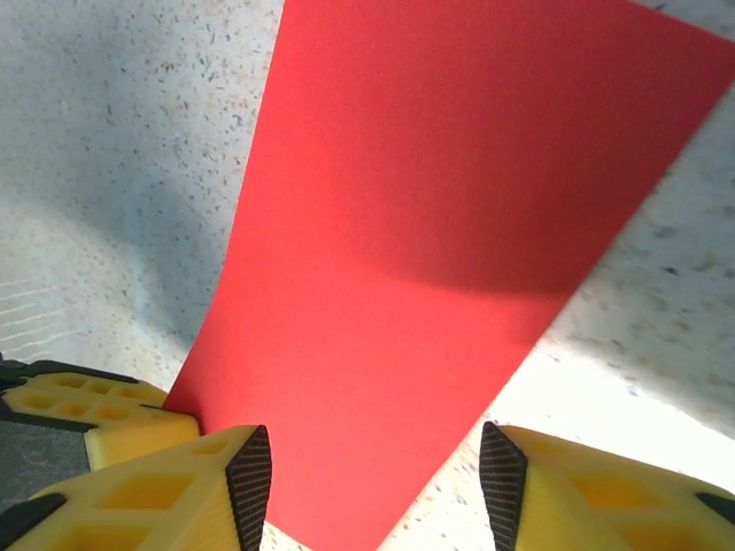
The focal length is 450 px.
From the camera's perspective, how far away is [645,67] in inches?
3.47

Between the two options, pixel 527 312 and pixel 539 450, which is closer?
pixel 539 450

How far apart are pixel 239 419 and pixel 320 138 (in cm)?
11.7

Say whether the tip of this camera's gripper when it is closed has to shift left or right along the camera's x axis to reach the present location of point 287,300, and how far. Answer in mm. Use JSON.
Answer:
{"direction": "left", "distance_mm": 30}

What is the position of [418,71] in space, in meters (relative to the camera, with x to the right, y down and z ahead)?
(0.013, -0.054, 0.115)

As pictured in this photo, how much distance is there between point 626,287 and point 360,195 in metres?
0.074

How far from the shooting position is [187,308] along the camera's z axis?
0.227 metres

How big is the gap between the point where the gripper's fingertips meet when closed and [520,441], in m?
0.030

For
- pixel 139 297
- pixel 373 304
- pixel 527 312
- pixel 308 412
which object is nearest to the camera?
pixel 527 312

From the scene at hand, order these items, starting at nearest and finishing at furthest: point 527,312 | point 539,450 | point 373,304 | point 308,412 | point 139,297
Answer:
point 539,450 < point 527,312 < point 373,304 < point 308,412 < point 139,297

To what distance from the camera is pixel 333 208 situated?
140mm

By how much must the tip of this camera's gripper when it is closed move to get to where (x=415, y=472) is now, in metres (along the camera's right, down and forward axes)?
(0.014, 0.031, 0.061)

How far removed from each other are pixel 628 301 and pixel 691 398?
0.025 m

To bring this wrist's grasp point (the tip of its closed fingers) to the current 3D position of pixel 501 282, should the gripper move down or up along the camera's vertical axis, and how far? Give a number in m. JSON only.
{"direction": "up", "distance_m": 0.034}

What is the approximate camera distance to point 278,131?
14.6 cm

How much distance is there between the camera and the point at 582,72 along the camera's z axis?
94 mm

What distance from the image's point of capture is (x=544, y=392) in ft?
0.390

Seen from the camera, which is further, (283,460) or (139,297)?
(139,297)

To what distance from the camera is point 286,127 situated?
0.471 feet

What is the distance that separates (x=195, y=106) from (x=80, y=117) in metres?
0.117

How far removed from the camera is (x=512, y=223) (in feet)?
0.365

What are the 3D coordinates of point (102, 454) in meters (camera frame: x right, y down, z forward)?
(-0.085, 0.055, 0.142)

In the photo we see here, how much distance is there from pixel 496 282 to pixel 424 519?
0.094 m

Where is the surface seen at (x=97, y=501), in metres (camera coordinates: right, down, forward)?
(-0.038, 0.031, 0.062)

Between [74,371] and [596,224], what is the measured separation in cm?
19.4

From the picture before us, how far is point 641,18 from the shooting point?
8.7 centimetres
